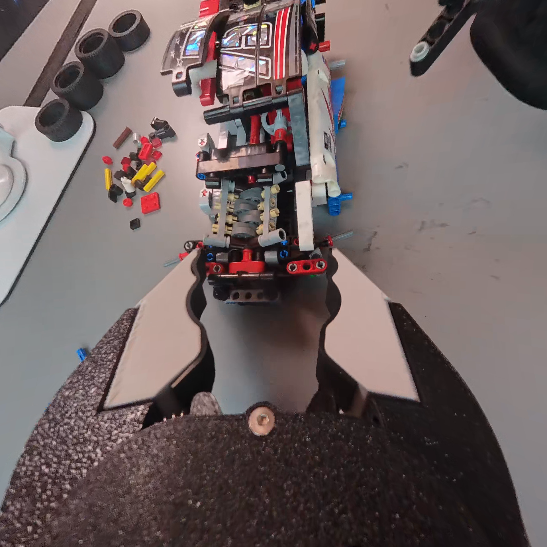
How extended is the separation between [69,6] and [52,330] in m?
0.45

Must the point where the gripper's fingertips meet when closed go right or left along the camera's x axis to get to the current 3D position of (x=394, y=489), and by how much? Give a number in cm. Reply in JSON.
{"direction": "right", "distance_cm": 2.2}

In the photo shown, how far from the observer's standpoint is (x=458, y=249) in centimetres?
14.5

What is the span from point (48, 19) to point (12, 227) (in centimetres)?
33.3

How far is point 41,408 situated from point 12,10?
509 millimetres

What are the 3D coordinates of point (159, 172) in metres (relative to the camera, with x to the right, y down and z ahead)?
(-0.102, -0.090, 0.205)

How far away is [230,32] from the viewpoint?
0.13 m

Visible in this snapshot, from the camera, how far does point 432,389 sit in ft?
0.20

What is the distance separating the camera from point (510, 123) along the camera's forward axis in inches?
6.24

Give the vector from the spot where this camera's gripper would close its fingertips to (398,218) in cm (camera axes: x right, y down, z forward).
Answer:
(8.6, -2.3, 0.5)

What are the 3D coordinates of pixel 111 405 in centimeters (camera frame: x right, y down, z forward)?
(-4.1, 3.3, 5.8)

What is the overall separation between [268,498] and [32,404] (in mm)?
235

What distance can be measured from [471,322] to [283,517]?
0.487 feet

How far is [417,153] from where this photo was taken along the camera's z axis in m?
0.17

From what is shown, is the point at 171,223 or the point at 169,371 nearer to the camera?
the point at 169,371

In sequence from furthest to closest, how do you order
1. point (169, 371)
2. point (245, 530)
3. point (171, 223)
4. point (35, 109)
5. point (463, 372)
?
point (35, 109) → point (171, 223) → point (463, 372) → point (169, 371) → point (245, 530)

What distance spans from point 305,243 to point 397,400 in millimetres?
85

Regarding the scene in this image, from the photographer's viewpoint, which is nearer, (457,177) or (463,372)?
(463,372)

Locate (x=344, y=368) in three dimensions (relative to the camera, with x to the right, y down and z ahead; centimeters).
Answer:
(2.1, 2.8, 6.8)

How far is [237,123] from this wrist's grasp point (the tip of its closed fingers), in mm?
82

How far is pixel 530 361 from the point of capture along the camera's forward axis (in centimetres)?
12.4

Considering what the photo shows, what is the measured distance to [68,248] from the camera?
0.684 ft

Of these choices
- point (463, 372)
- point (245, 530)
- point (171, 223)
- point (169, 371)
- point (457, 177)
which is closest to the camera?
point (245, 530)

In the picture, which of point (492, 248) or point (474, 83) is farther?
point (474, 83)

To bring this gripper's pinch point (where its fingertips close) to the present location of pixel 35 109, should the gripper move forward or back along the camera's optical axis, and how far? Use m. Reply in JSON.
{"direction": "forward", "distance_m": 0.113}

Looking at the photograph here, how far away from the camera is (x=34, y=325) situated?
194mm

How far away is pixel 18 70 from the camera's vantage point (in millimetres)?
304
